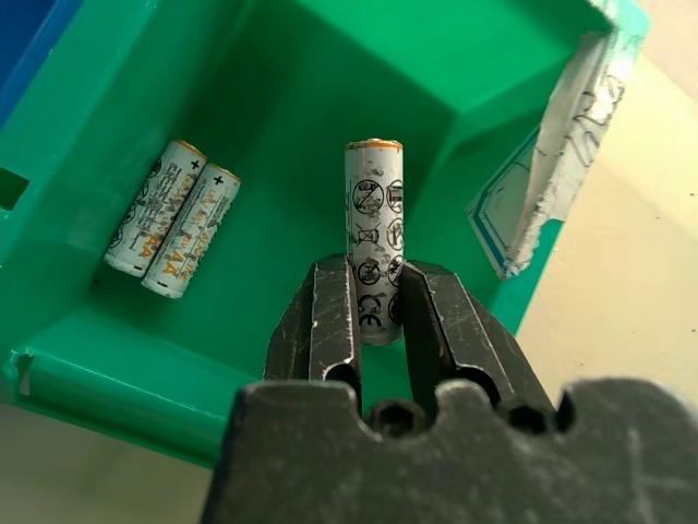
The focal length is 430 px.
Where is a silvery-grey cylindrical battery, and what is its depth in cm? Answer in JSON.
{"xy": [375, 240], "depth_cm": 9.7}
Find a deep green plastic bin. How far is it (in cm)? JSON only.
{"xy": [272, 98], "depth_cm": 17.9}
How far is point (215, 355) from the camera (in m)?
0.171
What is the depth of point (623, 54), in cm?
12.7
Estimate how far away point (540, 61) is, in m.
0.147
